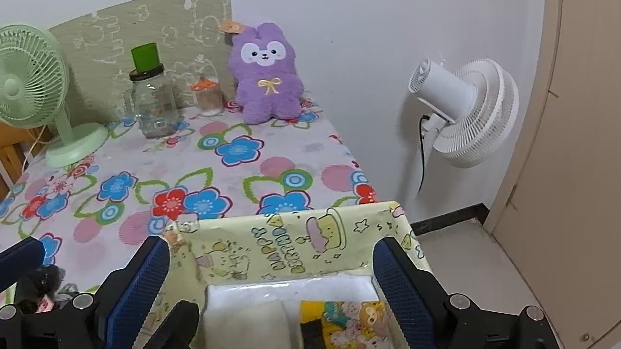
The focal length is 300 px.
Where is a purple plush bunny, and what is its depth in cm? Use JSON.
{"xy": [271, 89], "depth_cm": 55.1}
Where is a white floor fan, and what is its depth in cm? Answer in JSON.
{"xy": [473, 102], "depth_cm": 55.4}
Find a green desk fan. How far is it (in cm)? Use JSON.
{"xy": [27, 87], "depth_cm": 37.8}
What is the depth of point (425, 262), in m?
0.176
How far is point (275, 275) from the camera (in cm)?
25.9
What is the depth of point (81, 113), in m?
0.648
